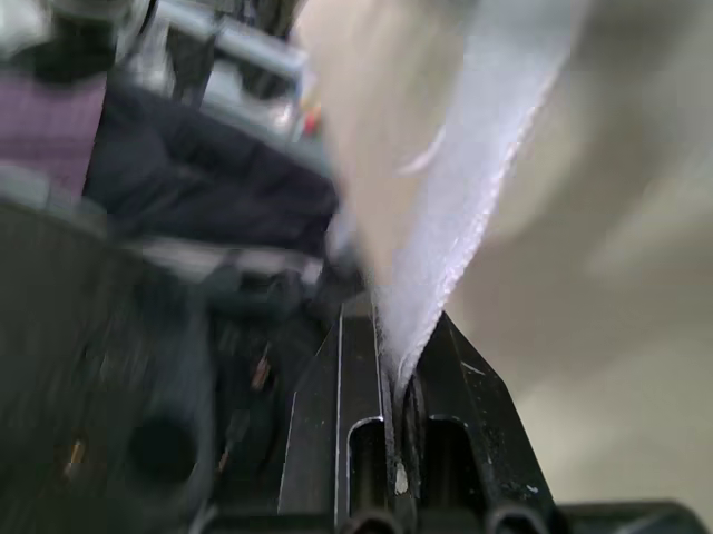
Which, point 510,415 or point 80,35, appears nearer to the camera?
point 510,415

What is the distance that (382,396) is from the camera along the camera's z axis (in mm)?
63

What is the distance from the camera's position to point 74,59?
0.892 feet

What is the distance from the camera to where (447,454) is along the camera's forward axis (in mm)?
61

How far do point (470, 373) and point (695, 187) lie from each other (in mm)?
56

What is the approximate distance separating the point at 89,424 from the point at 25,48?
0.228m

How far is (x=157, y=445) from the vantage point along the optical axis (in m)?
0.198

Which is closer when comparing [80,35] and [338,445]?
[338,445]

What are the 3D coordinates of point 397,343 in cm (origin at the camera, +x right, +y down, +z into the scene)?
(0.6, 1.2, 7.1)

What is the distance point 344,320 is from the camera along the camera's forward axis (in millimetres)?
77

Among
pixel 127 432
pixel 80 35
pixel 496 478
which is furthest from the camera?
pixel 80 35

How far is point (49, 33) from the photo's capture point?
0.256 m

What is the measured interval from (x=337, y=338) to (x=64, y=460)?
168mm

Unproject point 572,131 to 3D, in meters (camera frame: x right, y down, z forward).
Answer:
(0.048, -0.032, 0.097)

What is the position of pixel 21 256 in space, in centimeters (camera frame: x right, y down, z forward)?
(-15.1, -0.7, 19.1)

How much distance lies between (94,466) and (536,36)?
21.8cm

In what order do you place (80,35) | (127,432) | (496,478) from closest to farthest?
(496,478) → (127,432) → (80,35)

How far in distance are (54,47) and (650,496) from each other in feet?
1.153

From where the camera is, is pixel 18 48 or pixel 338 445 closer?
pixel 338 445

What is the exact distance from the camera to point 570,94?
9.5 cm

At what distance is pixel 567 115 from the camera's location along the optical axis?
0.321ft

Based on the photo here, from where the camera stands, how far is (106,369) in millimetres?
197
